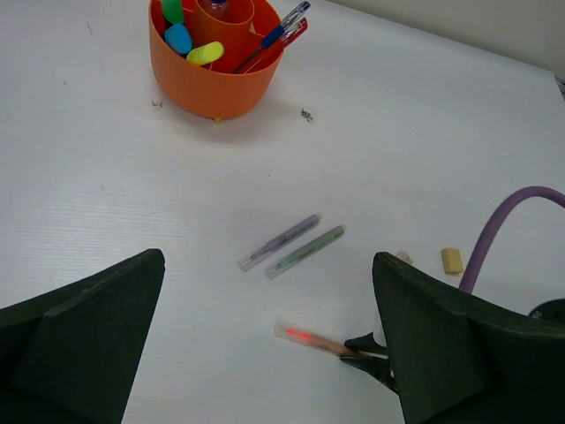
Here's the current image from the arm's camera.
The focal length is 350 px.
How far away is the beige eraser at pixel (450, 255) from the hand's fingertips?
391 mm
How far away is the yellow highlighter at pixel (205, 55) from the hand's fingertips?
255 mm
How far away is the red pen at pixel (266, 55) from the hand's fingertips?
306 mm
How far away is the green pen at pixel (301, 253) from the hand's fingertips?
255 mm
